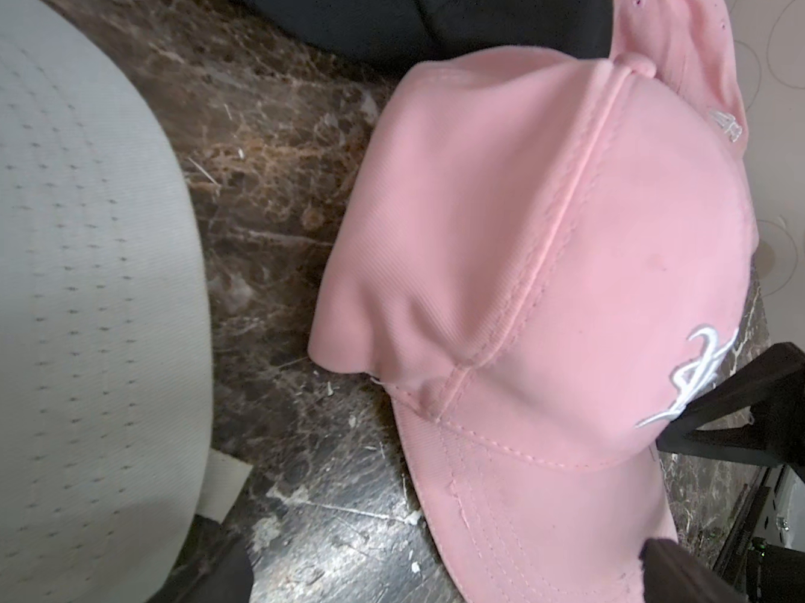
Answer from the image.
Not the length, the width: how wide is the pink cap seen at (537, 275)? 13.1 cm
